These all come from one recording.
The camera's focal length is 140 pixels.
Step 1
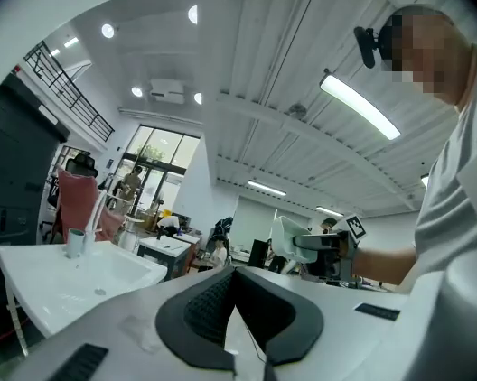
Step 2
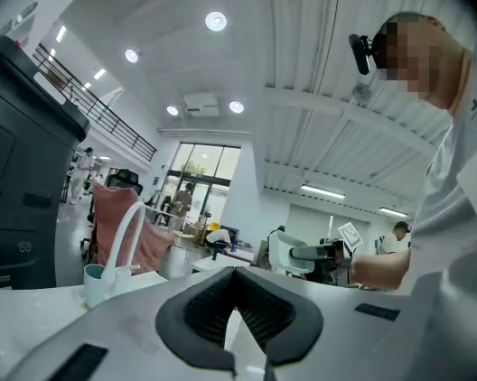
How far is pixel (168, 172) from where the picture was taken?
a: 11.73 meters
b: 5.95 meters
b
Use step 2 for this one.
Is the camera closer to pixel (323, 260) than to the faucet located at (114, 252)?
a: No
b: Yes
a
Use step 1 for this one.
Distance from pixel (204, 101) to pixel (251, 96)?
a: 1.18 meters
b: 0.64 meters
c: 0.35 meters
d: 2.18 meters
b
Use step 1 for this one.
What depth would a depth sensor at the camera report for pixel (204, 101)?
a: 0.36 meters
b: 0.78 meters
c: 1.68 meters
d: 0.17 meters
c
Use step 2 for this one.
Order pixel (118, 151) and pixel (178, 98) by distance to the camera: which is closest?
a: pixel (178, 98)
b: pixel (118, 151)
b
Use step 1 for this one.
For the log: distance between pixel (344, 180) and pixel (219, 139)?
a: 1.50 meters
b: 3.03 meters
b
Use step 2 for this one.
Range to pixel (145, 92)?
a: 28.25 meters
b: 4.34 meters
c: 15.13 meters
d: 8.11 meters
b
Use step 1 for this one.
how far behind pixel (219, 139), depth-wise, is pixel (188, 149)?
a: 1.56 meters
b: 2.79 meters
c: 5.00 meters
b
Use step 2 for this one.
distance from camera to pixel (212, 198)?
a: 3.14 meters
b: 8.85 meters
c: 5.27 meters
c
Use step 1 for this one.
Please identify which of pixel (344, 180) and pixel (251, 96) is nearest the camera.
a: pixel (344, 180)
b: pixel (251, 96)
b
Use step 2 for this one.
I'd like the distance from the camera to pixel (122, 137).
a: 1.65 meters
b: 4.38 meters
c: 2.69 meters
b
